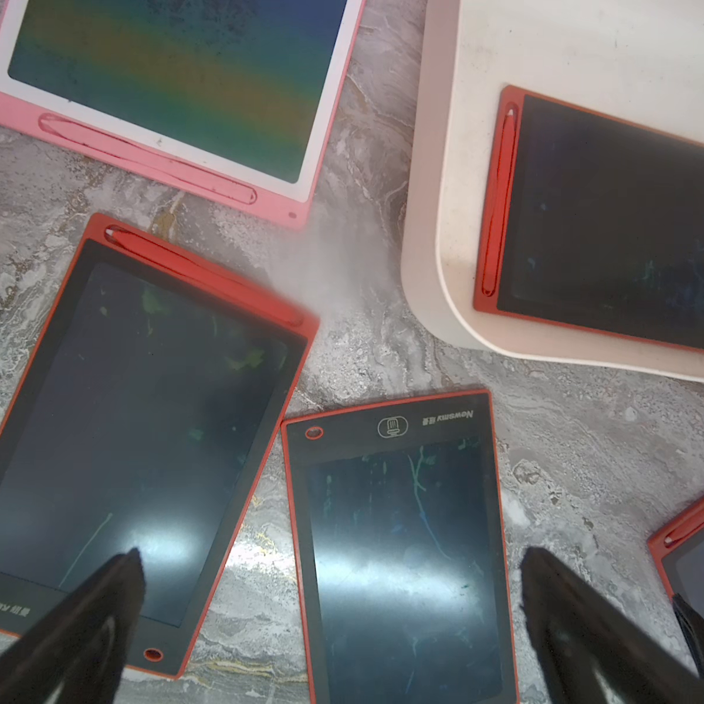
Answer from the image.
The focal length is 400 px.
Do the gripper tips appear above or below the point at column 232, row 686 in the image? above
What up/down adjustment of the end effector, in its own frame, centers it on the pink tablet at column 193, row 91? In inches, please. up by 4.3
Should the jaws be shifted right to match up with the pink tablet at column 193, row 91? no
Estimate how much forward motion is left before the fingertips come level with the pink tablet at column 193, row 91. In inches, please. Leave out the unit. 8.3
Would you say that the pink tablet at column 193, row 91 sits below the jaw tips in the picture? no
